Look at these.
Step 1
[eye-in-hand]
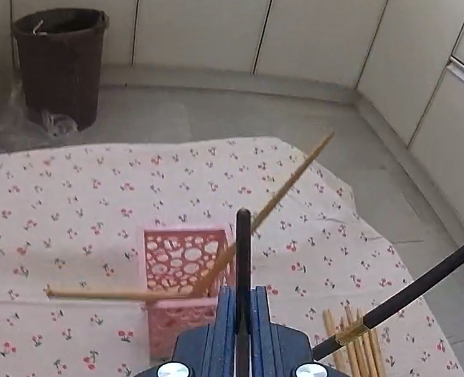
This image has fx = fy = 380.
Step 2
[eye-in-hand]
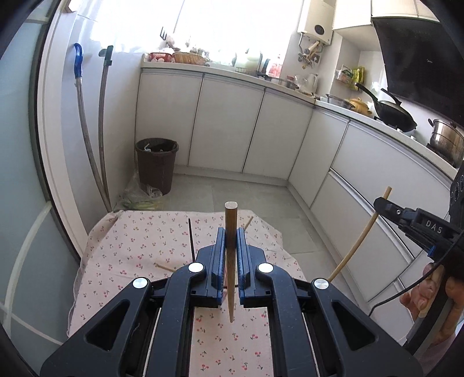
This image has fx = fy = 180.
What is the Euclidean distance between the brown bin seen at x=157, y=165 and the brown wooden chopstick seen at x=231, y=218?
Approximately 0.897 meters.
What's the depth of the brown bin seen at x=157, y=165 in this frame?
Approximately 0.901 meters.
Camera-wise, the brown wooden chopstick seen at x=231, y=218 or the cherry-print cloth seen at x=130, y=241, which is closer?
The brown wooden chopstick.
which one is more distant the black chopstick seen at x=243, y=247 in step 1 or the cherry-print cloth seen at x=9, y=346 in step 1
The cherry-print cloth.
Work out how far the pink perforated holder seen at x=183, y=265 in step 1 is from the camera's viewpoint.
Approximately 0.335 meters.
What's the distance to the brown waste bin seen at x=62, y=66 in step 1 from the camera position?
Approximately 0.833 meters.
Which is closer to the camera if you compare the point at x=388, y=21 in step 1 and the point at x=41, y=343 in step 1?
The point at x=41, y=343 in step 1.
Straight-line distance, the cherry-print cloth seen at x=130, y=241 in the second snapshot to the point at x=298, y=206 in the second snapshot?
Approximately 1.174 meters.
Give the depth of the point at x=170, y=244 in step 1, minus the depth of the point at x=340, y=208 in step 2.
-0.549 meters.
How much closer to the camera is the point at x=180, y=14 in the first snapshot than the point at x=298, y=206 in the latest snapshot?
0.223 meters.
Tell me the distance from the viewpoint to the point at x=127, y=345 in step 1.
Approximately 0.321 meters.
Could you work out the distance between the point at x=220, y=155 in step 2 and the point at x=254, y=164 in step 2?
Approximately 0.264 meters.
